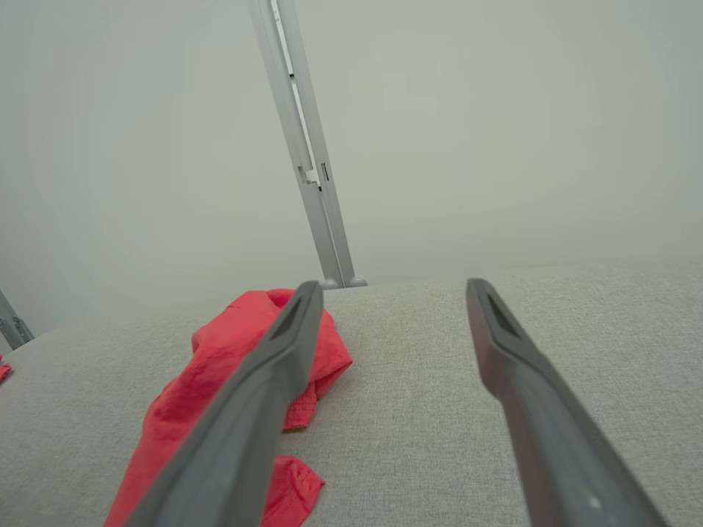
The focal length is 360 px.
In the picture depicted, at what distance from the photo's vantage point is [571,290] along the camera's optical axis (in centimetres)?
38.7

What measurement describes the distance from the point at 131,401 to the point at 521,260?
69.4 centimetres

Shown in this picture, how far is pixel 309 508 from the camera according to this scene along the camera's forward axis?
0.227 metres

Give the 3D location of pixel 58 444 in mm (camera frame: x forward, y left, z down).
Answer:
(338, 265, 164)

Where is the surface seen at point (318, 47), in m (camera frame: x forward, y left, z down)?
(0.657, 0.058, -0.394)

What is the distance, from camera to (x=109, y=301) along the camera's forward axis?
102.6 centimetres

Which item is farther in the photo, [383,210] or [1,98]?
[1,98]

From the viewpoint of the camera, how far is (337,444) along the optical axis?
0.266 meters

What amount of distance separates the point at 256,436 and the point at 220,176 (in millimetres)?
812

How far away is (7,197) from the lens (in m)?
0.952

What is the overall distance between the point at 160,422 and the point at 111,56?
0.829 m

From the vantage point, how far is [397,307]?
431 mm

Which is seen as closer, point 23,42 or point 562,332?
point 562,332

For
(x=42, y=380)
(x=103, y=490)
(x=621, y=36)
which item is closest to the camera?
(x=103, y=490)

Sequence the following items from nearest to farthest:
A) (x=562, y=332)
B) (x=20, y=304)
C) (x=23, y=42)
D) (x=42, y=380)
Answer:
(x=562, y=332) → (x=42, y=380) → (x=23, y=42) → (x=20, y=304)

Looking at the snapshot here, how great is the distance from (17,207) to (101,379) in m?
0.831

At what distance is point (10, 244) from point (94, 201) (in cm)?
33.9

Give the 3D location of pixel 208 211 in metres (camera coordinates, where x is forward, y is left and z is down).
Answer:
(0.849, 0.323, -0.117)

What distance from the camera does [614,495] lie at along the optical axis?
51mm

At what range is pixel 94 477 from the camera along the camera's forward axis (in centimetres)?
29.4

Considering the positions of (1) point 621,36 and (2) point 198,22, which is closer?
(1) point 621,36

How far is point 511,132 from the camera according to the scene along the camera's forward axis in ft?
2.100

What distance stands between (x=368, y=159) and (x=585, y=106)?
40.1 cm
